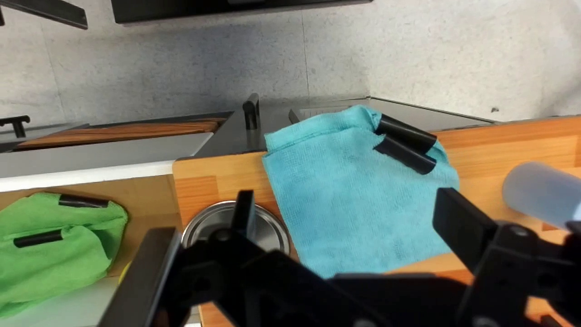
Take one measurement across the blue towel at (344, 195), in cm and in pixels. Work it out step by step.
True span ≈ 16.0 cm
Edges: (282, 215), (449, 163)
Span in the image = √((449 − 282)² + (215 − 163)²) = 175 px
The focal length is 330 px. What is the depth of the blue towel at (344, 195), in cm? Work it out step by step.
Depth = focal length × true span / span in the image = 330 × 16.0 / 175 = 30.2 cm
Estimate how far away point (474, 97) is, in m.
0.887
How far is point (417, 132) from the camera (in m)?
0.282
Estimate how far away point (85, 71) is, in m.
0.816
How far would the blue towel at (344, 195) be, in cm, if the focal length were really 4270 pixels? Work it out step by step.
Depth = focal length × true span / span in the image = 4270 × 16.0 / 175 = 390.4 cm
